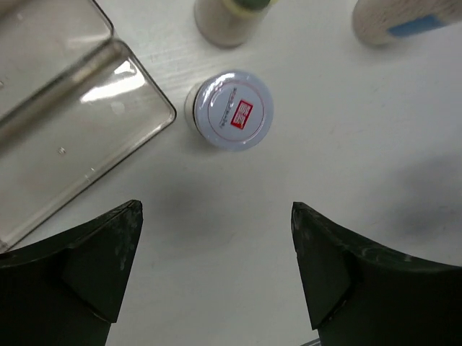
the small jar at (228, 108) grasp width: 6.4 cm
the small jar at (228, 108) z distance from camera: 21.3 cm
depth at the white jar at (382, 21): 28.2 cm
